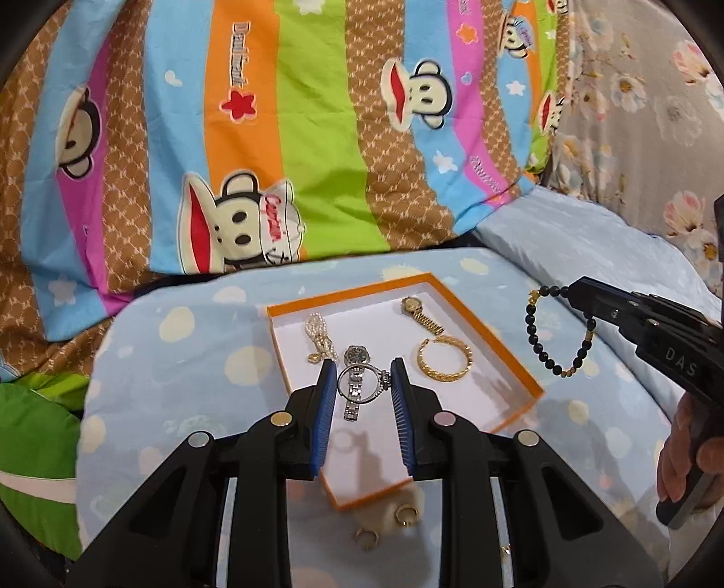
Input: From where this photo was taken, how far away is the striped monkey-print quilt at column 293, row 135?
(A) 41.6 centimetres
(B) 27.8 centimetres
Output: A
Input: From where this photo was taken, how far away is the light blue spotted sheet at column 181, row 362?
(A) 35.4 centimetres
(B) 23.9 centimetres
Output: B
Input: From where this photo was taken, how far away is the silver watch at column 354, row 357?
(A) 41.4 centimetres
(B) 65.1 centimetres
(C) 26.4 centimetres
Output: C
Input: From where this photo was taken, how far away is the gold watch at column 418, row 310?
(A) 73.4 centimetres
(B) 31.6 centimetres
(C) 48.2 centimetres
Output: B
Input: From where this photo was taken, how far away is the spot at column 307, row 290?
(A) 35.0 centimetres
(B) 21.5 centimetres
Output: A
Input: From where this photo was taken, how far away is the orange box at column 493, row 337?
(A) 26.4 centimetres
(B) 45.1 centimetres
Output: A
